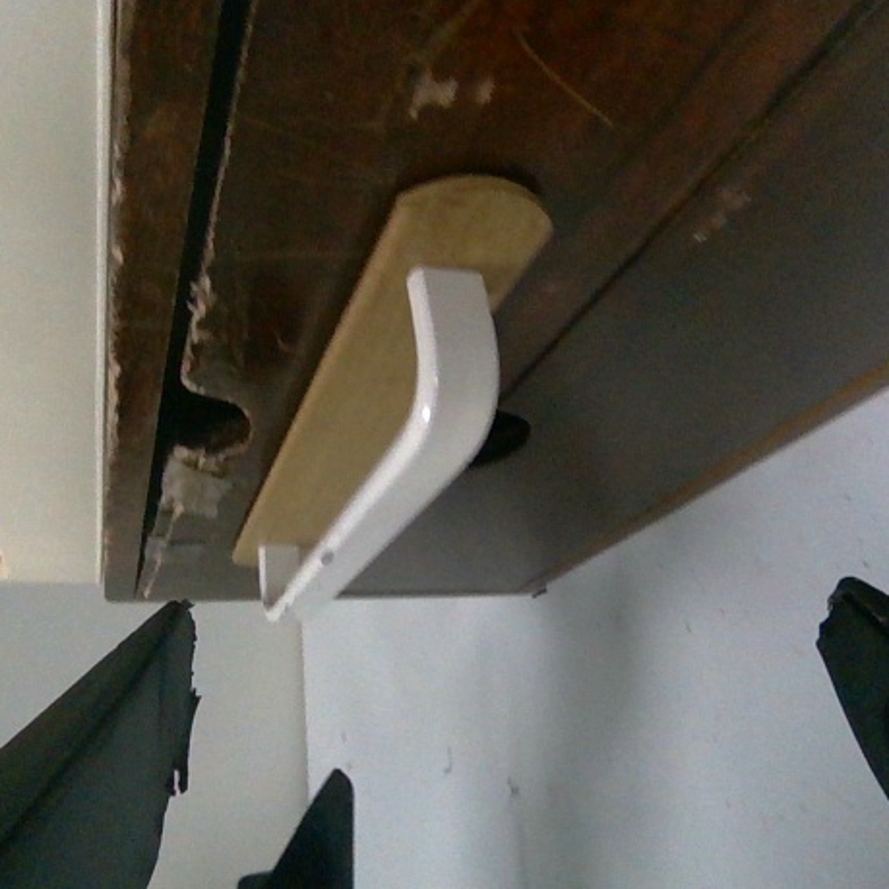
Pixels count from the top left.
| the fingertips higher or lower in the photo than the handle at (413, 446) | lower |
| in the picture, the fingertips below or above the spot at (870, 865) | above |
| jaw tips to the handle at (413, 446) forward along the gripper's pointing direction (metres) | 0.04 |
